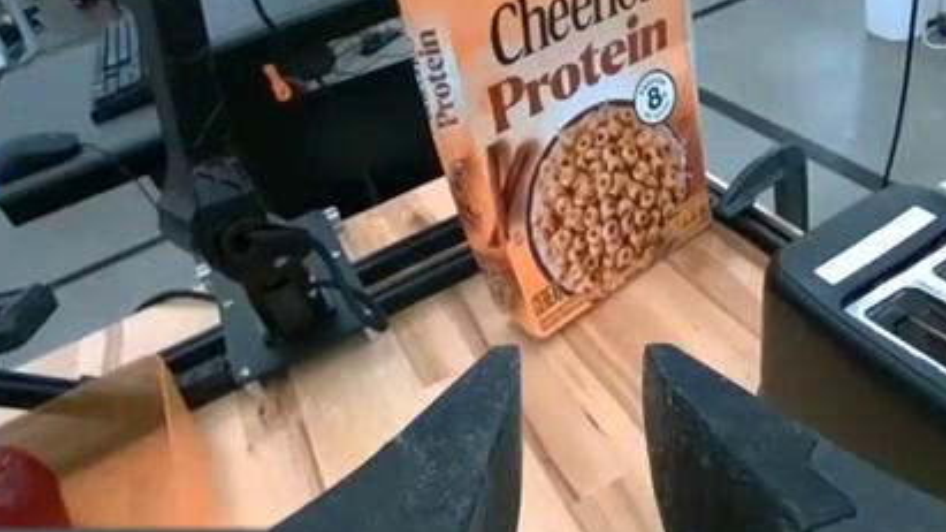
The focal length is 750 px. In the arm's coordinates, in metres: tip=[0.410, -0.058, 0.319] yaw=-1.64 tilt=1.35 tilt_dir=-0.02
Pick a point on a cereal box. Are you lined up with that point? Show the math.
Cereal box: pixel (553, 100)
Going straight down, the gripper lands: below the picture
Error right in the picture ≈ -0.016 m
Error up in the picture ≈ 0.410 m
Picture right, in the arm's axes = (cos(yaw), sin(yaw)) = (cos(-1.64), sin(-1.64)) = (-0.069, -0.998)
Picture up, in the arm's axes = (-sin(yaw), cos(yaw)) = (0.998, -0.069)
Move = error right · picture right + error up · picture up = -0.016 · (-0.069, -0.998) + 0.410 · (0.998, -0.069) = (0.410, -0.012) m
New position = tip + move = (0.410, -0.058) + (0.410, -0.012) = (0.820, -0.070) m
Distance to move = √(0.410² + (-0.012)²) = 0.410 m
Lined up (within 0.02 m)? 0.410 ≥ 0.02, so no
